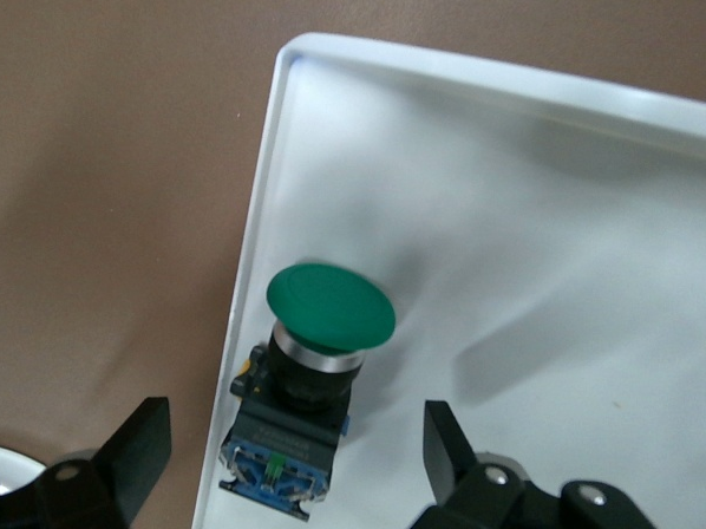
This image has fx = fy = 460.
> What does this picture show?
A green mushroom-head push button with a black and blue base lies in a white tray on a brown surface, with black gripper fingers at the bottom edge.
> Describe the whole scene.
A white tray with raised edges sits on a plain brown surface, and a push button with a round green top, a silver ring and a black and blue body lies inside it. Two black gripper fingers reach in from the bottom of the view, and part of a white object shows at the lower left. Soft shadows fall across the tray.
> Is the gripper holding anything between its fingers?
No, the gripper's fingers are open and not holding anything.
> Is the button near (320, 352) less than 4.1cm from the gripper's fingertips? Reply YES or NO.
YES.
